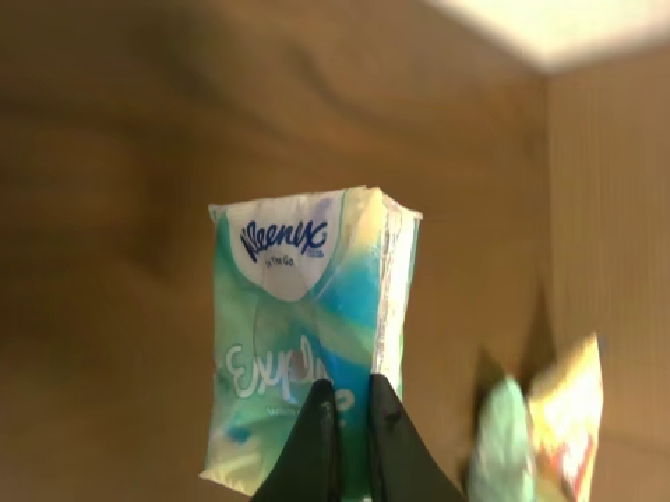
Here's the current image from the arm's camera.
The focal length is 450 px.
(1) Which one is more in the foreground, the spot at (639, 299) or the spot at (374, 333)?
Solution: The spot at (374, 333).
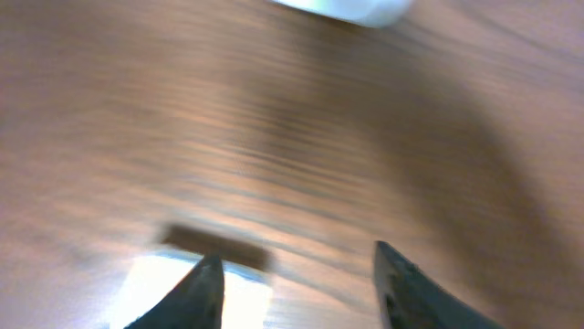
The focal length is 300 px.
(2) Which one is more in the foreground, the spot at (527, 241) or the spot at (61, 90)?
Solution: The spot at (61, 90).
